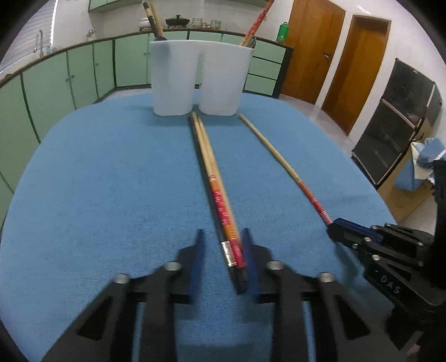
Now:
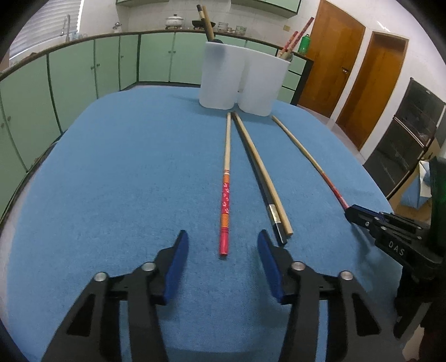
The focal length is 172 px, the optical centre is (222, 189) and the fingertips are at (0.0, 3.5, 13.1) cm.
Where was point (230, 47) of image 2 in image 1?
[177, 42]
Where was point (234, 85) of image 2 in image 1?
[188, 85]
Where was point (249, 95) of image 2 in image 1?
[208, 94]
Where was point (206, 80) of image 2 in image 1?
[156, 84]
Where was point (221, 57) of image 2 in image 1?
[168, 55]
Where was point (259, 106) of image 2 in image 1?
[222, 105]
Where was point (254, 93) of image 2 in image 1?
[215, 91]
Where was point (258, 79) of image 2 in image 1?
[217, 73]
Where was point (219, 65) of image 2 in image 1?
[167, 64]
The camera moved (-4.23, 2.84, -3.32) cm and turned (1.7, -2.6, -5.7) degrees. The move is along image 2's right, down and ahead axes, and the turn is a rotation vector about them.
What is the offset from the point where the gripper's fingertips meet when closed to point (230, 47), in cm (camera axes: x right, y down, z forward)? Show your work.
In image 1: (177, 42)
Lens distortion: too large to triangulate
Estimated depth ≈ 18.9 cm
Right of the camera ≈ 1.2 cm
Down from the camera ≈ -21.0 cm
Offset = (right, down, depth) − fingertips = (1.2, -21.0, 18.9) − (0.0, 3.5, 13.1) = (1.2, -24.5, 5.8) cm
Between the fingers? no
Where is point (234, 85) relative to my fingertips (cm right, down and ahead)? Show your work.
In image 1: (188, 85)
Lens distortion: too large to triangulate
Estimated depth ≈ 24.7 cm
Right of the camera ≈ 1.9 cm
Down from the camera ≈ -17.4 cm
Offset = (right, down, depth) − fingertips = (1.9, -17.4, 24.7) − (0.0, 3.5, 13.1) = (1.9, -20.9, 11.6) cm
Between the fingers? no
